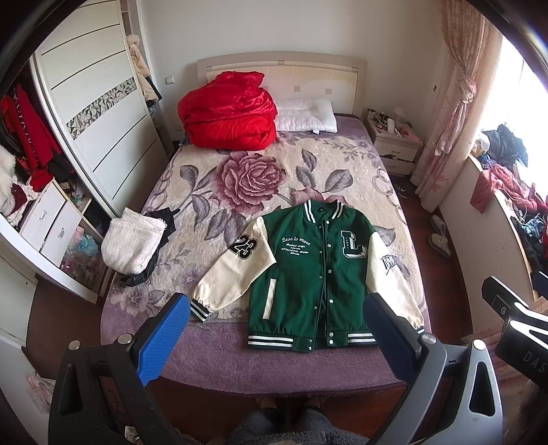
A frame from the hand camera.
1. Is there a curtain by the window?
Yes, there is a curtain by the window.
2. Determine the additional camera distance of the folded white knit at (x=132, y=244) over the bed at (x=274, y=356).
133 mm.
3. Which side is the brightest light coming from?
The brightest light comes from the right side.
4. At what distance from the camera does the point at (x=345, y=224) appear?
881 mm.
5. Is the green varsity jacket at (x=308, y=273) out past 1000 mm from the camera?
Nope.
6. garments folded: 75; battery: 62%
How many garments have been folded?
75 garments have been folded.
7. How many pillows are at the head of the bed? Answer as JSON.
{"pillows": 1}
